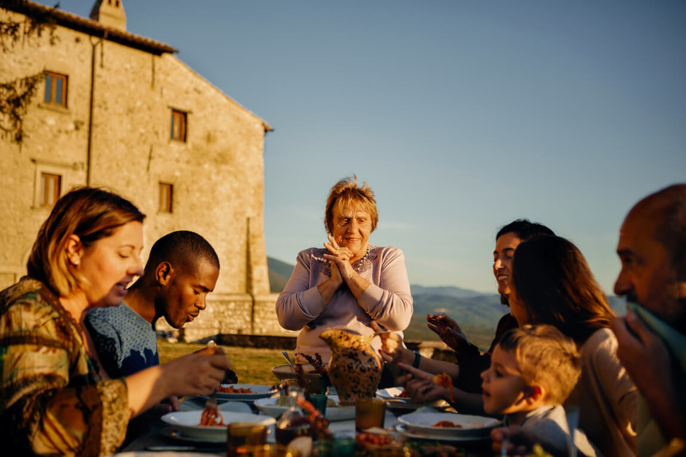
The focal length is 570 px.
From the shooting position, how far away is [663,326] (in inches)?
58.4

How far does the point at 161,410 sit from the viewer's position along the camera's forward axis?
237cm

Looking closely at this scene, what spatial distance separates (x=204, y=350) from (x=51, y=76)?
19.4 m

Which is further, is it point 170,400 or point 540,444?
point 170,400

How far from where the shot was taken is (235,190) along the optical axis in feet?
76.1

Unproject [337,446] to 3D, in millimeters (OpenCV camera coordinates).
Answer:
(-13, 581, 1522)

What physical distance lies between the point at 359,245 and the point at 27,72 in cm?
1810

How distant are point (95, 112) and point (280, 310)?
18.0m

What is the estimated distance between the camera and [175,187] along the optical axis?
21500 millimetres

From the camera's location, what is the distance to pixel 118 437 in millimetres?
1784

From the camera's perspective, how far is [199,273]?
119 inches

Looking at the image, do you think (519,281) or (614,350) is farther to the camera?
(519,281)

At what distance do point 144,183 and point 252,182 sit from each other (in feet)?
15.4

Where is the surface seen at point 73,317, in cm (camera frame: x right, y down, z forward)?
(-98, 32, 208)

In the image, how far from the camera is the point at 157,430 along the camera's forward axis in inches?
84.4

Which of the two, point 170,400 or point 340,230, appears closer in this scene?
point 170,400

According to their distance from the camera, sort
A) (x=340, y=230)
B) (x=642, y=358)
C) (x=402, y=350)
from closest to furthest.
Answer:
(x=642, y=358), (x=402, y=350), (x=340, y=230)

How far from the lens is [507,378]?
76.7 inches

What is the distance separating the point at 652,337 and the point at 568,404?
70 centimetres

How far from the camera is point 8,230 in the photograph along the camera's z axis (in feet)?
57.0

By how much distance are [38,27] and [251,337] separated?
8.95 metres

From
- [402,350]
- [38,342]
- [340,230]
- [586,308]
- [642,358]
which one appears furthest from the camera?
[340,230]

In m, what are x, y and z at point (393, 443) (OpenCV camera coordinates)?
(0.14, 0.61, 1.62)
